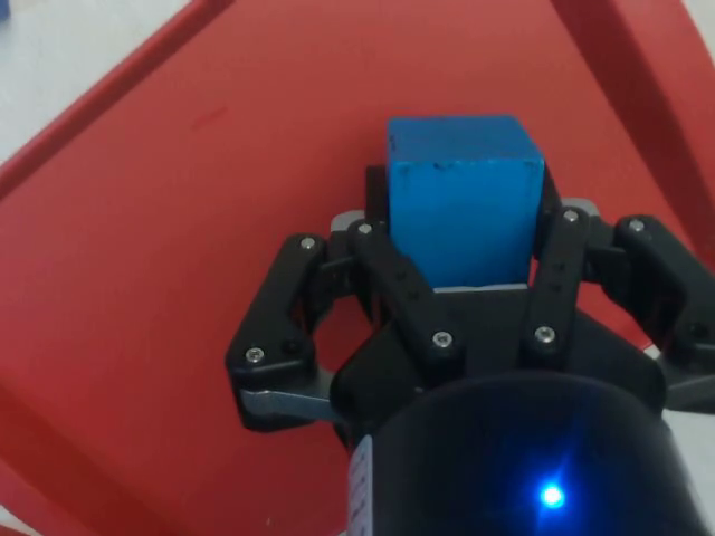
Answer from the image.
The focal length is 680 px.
I want to know how far the spot at column 3, row 489 is from the camera. Give it in cm. Format: JSON
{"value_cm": 34.3}
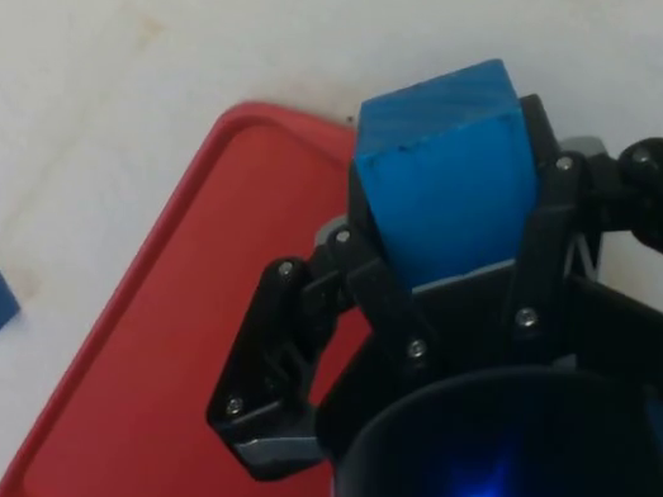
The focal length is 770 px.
I want to know how far the spot at column 347, row 103 is from the camera. Give it in cm. Format: JSON
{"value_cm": 38.3}
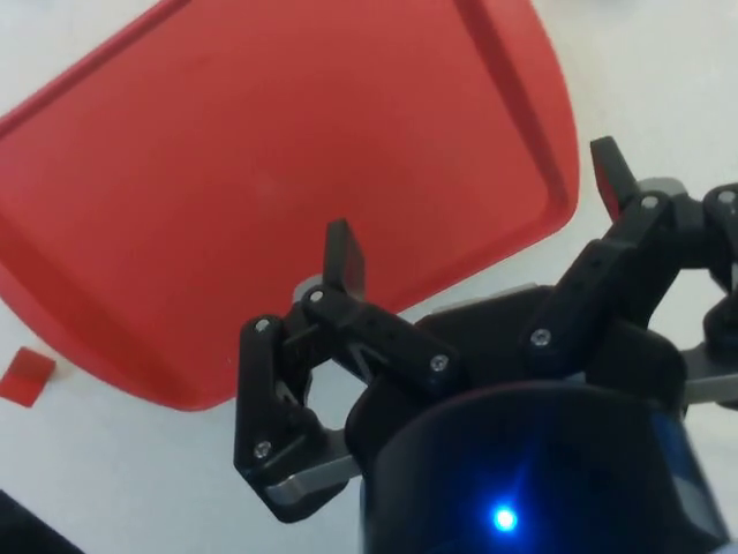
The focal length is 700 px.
I want to know how far the spot at column 24, row 470 is from the camera. Give it in cm. Format: JSON
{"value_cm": 63.2}
